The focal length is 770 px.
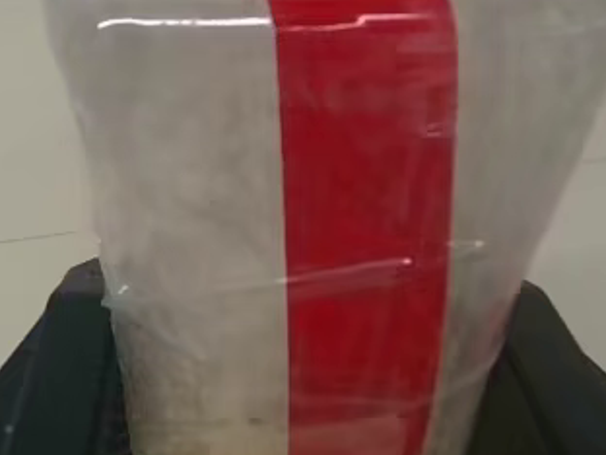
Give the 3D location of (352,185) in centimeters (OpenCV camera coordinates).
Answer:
(0.4, -0.3, 5.9)

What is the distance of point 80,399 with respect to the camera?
0.062 meters

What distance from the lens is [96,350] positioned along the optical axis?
0.066 m

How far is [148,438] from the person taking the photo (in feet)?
0.232

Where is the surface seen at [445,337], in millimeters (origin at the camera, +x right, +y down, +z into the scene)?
(12, 9, 66)

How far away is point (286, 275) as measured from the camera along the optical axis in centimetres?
6.2

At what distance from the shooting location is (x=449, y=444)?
0.235 ft

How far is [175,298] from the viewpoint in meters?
0.064

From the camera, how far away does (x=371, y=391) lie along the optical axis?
66 mm

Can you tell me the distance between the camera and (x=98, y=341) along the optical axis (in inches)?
2.64

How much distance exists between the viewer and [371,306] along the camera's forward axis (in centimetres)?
6.2
